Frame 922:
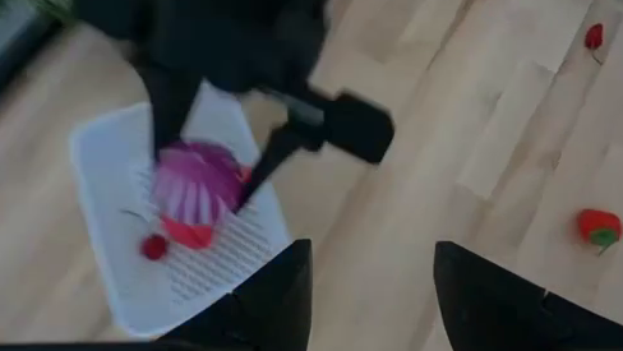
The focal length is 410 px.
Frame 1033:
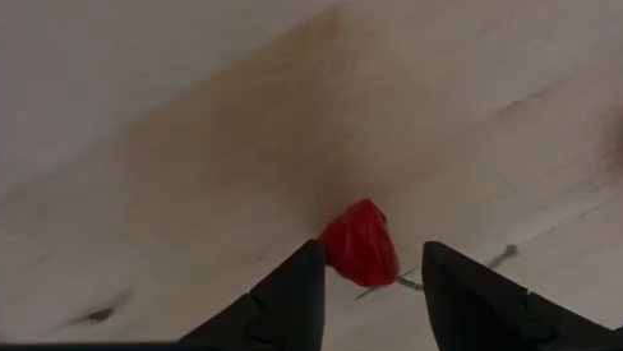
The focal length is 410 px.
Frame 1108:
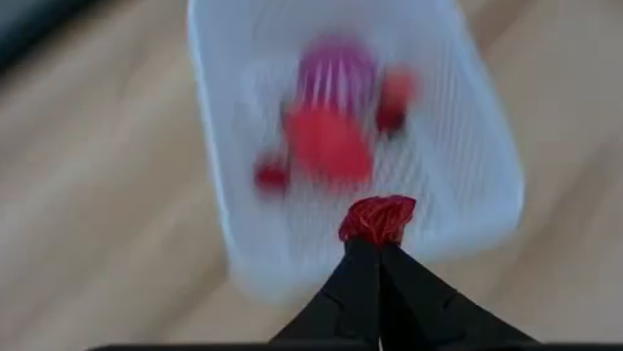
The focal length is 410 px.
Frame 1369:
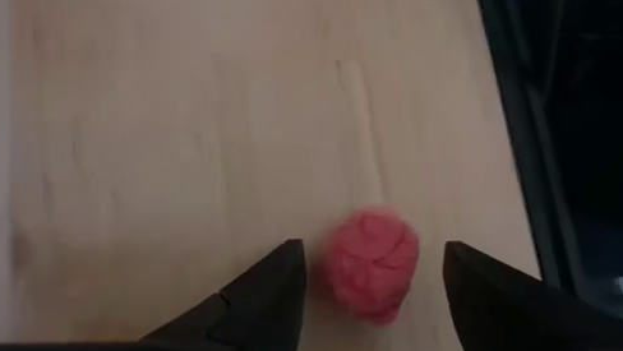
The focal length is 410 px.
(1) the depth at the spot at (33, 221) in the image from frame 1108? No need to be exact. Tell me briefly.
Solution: Estimated at 12 in.
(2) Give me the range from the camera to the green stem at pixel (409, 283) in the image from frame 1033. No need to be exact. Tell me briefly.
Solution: Roughly 5 in.
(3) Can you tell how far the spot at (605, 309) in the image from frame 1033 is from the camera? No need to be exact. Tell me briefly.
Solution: Maybe 6 in.
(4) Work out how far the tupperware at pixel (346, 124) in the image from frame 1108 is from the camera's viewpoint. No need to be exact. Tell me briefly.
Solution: Maybe 10 in.
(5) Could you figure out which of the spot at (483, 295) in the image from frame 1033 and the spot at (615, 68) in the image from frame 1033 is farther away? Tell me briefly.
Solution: the spot at (615, 68) in the image from frame 1033
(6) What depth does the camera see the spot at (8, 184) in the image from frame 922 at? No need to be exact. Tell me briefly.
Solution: Roughly 17 in from the viewpoint.
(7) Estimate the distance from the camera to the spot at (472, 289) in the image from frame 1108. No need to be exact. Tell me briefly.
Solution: About 10 in from the camera.
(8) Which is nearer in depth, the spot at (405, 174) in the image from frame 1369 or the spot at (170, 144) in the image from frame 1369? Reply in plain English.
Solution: Should be the spot at (170, 144) in the image from frame 1369.
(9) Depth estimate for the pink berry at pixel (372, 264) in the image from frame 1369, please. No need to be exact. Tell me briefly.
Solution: Looks like 4 in.
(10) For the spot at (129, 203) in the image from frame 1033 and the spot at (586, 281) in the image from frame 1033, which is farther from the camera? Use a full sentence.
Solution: The spot at (586, 281) in the image from frame 1033 is more distant.
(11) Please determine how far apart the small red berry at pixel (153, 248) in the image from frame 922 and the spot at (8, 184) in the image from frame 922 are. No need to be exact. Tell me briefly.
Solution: Straight line: 7 in.
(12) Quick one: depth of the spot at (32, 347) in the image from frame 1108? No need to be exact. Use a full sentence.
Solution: The spot at (32, 347) in the image from frame 1108 sits about 11 in away.
